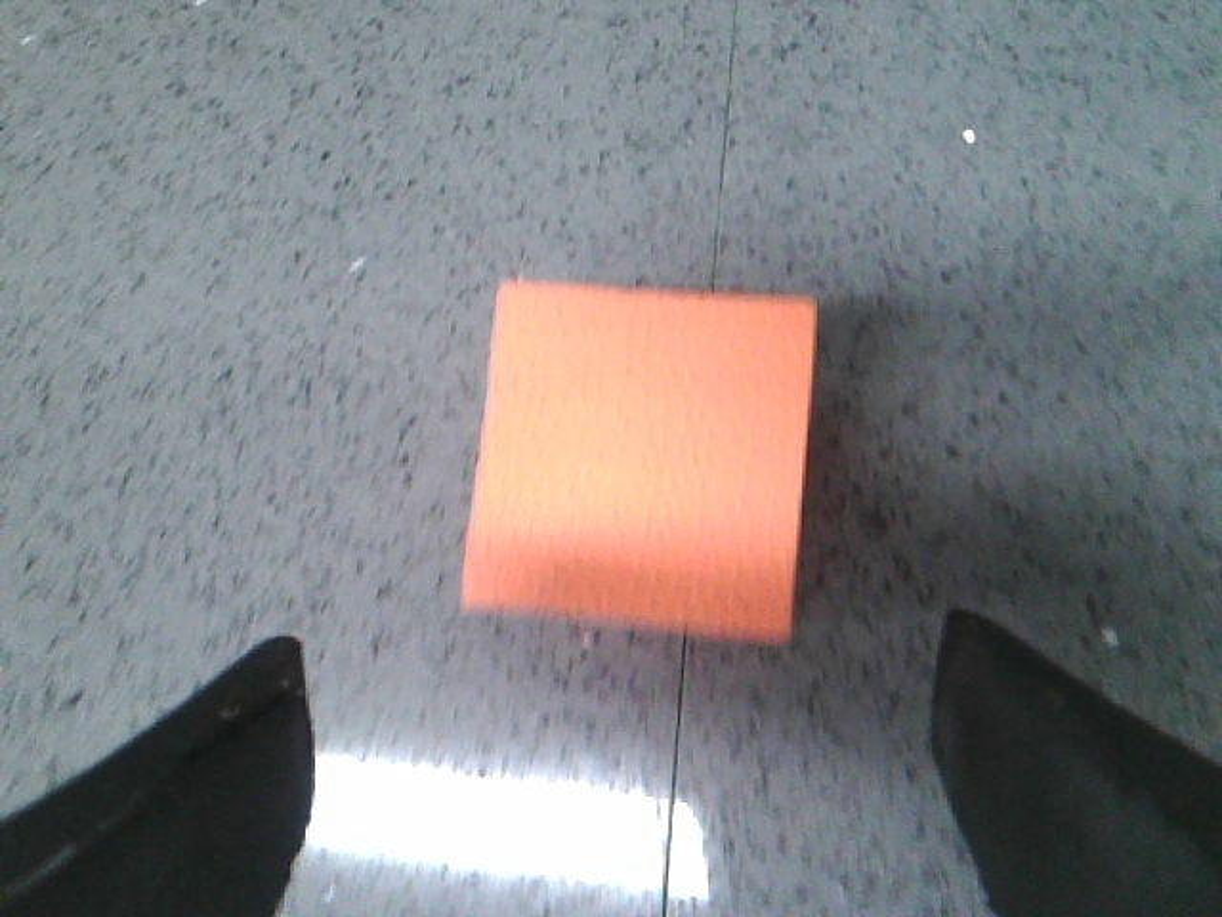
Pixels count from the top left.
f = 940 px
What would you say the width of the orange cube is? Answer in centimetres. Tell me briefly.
Side to side, the width of the orange cube is about 6.1cm.
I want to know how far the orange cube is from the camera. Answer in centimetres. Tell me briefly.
Seen from the camera, the orange cube lies at a depth of 17.2cm.
